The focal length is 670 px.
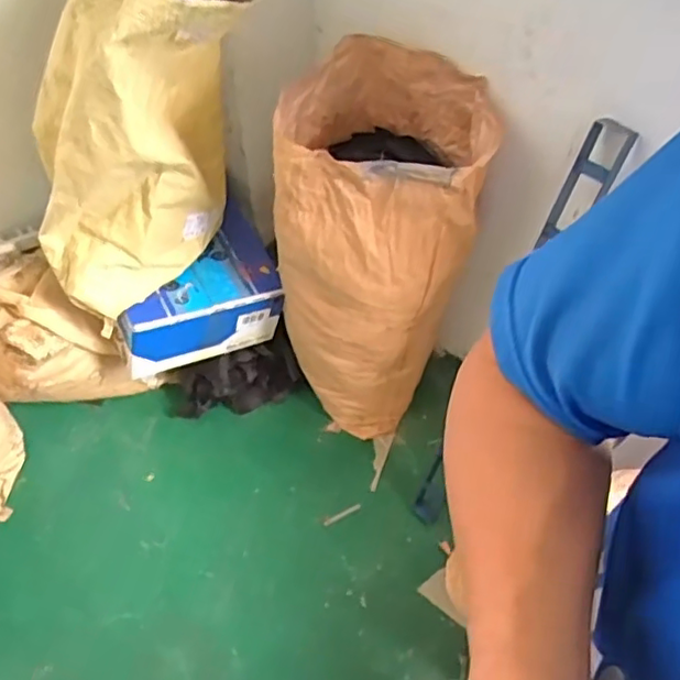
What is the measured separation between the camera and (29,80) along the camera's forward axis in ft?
4.448

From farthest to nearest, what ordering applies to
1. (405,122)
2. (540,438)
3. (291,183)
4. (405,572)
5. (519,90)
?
(405,572) → (405,122) → (291,183) → (519,90) → (540,438)

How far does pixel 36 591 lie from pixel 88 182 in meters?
0.781

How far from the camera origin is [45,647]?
120.6cm

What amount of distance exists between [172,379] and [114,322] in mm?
303

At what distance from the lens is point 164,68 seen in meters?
1.071

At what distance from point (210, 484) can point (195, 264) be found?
0.484 meters

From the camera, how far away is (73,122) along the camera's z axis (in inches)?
39.49

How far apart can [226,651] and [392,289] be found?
73.0 cm

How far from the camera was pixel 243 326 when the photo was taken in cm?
143.9

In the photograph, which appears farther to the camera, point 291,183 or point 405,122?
point 405,122

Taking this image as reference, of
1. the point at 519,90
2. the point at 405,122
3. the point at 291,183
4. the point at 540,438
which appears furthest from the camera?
the point at 405,122

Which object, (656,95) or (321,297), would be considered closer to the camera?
(656,95)

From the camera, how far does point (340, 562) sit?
4.641ft

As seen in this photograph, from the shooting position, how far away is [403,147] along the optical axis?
4.200 feet

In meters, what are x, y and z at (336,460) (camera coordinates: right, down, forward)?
(-0.009, 0.273, 1.514)

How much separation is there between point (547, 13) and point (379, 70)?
0.320m

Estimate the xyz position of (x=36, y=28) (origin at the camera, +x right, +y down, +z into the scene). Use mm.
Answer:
(-577, -594, 1271)

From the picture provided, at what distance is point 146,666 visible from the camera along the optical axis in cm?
123.4

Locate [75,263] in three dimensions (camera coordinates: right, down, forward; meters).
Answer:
(-0.485, -0.140, 1.222)

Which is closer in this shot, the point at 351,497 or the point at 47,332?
the point at 47,332

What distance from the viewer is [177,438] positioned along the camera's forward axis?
59.14 inches

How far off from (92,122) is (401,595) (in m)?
1.050
